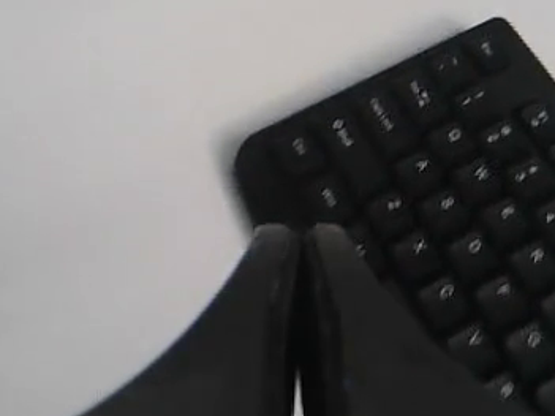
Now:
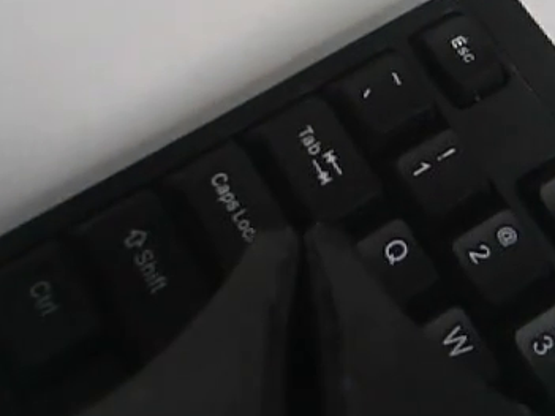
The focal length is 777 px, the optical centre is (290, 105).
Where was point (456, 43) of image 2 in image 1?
[483, 46]
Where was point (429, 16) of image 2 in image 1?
[470, 36]
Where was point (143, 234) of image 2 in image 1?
[340, 122]
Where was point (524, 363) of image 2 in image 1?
[512, 181]
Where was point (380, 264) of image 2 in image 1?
[445, 143]
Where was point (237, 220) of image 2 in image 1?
[383, 118]
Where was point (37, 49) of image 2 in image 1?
[276, 48]
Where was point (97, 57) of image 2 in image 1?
[305, 53]
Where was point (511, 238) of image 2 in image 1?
[508, 130]
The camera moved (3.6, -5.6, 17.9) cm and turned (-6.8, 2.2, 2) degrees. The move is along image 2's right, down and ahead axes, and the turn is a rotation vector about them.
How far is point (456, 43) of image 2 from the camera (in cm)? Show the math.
Match in image 1: (483, 46)
Lens distortion: small
With the camera's turn undone = (483, 46) rotated by (6.8, -2.2, -2) degrees = (451, -53)
Shift in y = -53 - 43 = -96 px
Pixels from centre = -53 - 105 = -158 px
Depth = (focal length · move down - pixels from centre · move ahead) / shift = (777 · (-5.6) - (-158) · 17.9) / (-96) = (-4351.2 - (-2828.2)) / (-96) = -1523 / (-96) = 15.9 cm
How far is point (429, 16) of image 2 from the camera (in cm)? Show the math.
Match in image 1: (470, 36)
Lens distortion: small
With the camera's turn undone = (470, 36) rotated by (6.8, -2.2, -2) degrees = (438, -63)
Shift in y = -63 - 16 = -79 px
Pixels from centre = -63 - 105 = -168 px
Depth = (focal length · move down - pixels from centre · move ahead) / shift = (777 · (-5.6) - (-168) · 17.9) / (-79) = (-4351.2 - (-3007.2)) / (-79) = -1344 / (-79) = 17.0 cm
